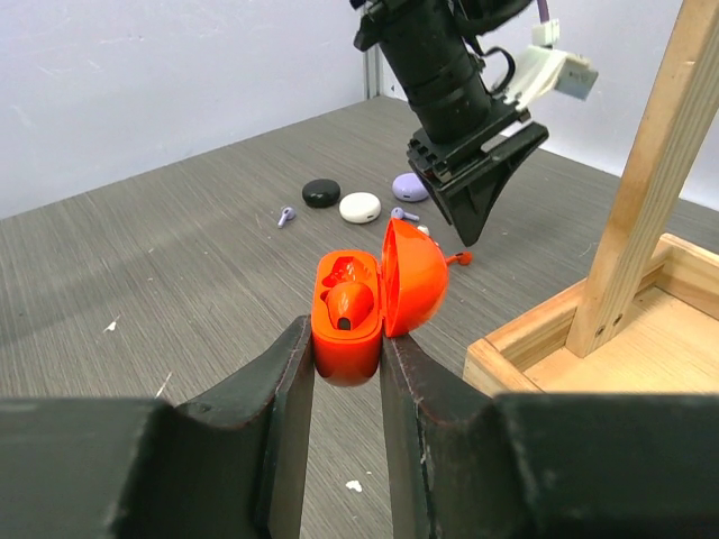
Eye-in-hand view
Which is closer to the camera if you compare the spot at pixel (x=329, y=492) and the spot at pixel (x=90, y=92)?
The spot at pixel (x=329, y=492) is closer.

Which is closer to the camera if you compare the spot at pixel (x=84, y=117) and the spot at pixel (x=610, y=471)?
The spot at pixel (x=610, y=471) is closer.

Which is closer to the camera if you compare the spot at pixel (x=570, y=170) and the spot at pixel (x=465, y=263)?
The spot at pixel (x=465, y=263) is closer.

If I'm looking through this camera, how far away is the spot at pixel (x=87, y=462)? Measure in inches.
It's roughly 1.2 inches from the lens.

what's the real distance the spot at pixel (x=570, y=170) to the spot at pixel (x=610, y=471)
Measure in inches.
Approximately 25.2 inches.

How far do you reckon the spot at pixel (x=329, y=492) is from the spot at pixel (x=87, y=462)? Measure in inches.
~11.1 inches

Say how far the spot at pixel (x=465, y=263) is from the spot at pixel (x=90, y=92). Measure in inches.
They're about 22.8 inches apart.

